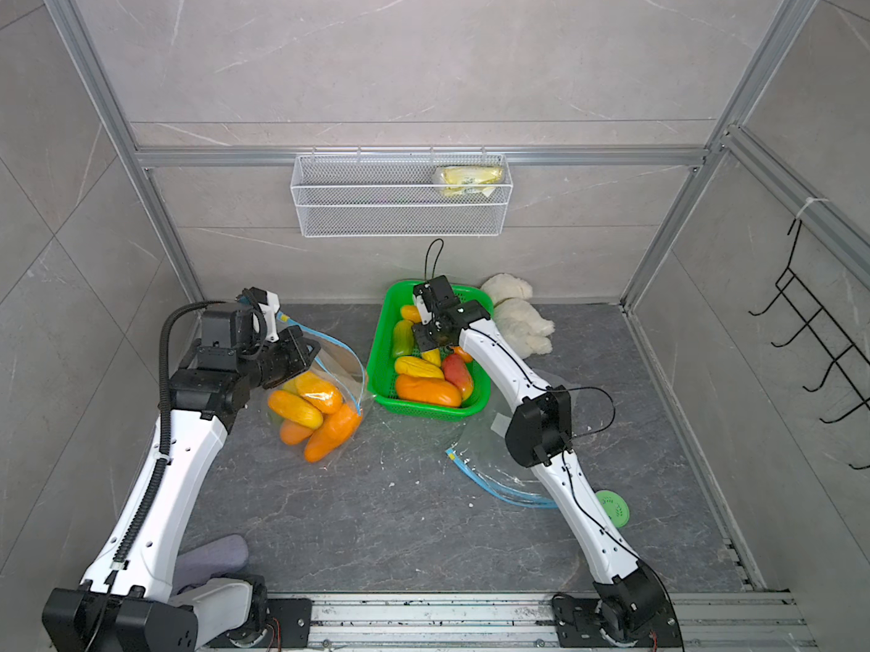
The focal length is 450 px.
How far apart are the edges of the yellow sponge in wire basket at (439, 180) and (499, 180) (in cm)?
11.6
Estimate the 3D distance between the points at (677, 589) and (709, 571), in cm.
7.5
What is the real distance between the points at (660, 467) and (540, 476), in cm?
37.9
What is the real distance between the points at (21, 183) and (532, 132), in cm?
89.6
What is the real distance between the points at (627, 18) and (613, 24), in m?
0.021
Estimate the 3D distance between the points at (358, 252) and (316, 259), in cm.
11.3
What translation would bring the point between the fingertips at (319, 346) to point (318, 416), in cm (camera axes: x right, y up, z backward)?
-2.3, -13.7, -12.4
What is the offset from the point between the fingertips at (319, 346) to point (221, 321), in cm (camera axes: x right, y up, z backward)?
-8.3, 3.4, 21.2
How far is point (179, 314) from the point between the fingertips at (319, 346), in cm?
23.1
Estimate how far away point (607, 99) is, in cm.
86.6
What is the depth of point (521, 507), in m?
0.874
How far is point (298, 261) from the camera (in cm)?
116.4
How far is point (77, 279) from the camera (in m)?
0.797
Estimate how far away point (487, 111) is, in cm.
87.3
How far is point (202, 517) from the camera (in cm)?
87.3
